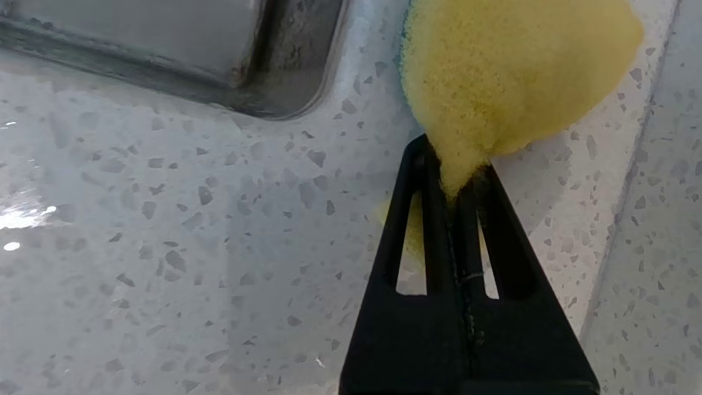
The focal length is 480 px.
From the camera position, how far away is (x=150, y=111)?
0.12 metres

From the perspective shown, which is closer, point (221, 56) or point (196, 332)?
point (196, 332)

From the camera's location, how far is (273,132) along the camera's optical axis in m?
0.12

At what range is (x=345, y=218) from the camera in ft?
0.43

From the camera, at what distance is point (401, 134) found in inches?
5.09

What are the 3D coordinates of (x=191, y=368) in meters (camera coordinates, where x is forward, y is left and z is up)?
(0.128, 0.039, -0.042)

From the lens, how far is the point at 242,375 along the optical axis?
131 millimetres

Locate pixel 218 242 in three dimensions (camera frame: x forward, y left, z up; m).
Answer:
(0.125, 0.032, -0.011)

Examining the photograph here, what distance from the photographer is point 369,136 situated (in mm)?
127

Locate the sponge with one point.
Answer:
(509, 43)

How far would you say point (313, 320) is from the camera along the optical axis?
0.436ft

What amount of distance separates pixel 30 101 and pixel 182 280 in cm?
5.2

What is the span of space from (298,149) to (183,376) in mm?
63

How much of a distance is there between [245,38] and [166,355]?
0.647 ft

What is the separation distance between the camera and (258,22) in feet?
0.88

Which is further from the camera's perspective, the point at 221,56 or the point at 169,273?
the point at 221,56

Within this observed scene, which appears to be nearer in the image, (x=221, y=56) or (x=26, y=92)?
(x=26, y=92)

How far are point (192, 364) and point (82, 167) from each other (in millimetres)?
54
